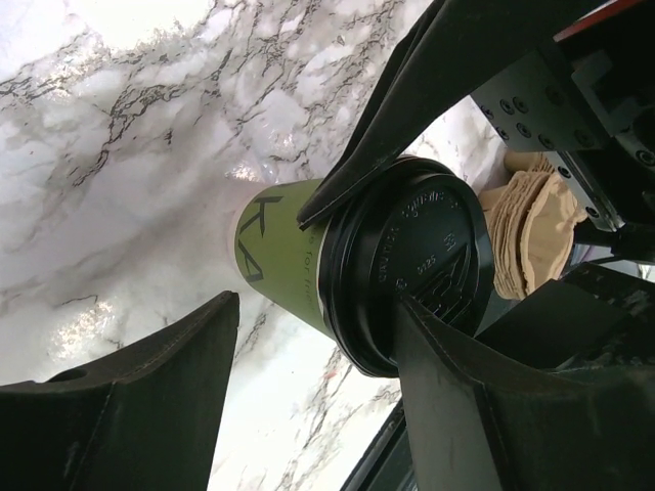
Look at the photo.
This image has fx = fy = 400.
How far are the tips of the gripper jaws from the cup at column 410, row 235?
I'd put it at 43 millimetres.
